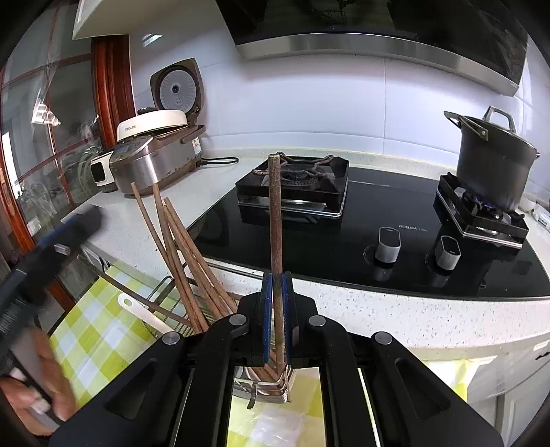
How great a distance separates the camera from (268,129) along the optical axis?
2.319 feet

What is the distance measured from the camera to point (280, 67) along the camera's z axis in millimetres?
558

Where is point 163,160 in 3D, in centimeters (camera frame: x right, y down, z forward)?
(-34.5, -20.5, 56.2)

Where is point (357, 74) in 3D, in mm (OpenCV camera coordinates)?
(250, -473, 494)

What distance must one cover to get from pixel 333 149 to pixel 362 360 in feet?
2.305

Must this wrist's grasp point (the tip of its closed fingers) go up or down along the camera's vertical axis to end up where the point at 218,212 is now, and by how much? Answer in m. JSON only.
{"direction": "up", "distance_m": 0.067}

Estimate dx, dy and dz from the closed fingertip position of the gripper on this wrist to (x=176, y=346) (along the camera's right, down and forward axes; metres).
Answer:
(-0.036, 0.005, -0.070)

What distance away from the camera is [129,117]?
823 mm

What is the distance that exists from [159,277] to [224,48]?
0.784m

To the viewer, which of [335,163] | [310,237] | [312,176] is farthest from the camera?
[335,163]

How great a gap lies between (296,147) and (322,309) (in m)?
0.612

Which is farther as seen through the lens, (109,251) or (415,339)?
(109,251)

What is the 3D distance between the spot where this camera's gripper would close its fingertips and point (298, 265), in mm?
163

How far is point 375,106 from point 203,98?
61.0 centimetres

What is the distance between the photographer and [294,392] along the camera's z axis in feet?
0.723

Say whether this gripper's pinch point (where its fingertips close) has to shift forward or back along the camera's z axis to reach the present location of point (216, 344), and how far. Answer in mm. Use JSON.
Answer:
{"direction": "back", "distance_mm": 67}

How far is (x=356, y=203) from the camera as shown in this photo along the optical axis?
419 millimetres

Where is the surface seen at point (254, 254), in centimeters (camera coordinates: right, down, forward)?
(-3.3, 4.0, 31.7)

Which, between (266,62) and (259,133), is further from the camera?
(259,133)

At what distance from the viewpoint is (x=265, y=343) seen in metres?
0.070

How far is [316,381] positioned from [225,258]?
0.228 metres

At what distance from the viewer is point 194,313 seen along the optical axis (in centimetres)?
20.2

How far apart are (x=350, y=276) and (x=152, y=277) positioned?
0.298 metres

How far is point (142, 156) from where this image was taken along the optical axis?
0.500 m

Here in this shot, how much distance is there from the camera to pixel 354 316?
215 mm

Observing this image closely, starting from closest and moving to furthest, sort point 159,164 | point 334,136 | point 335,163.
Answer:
1. point 335,163
2. point 159,164
3. point 334,136

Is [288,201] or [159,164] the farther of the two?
[159,164]
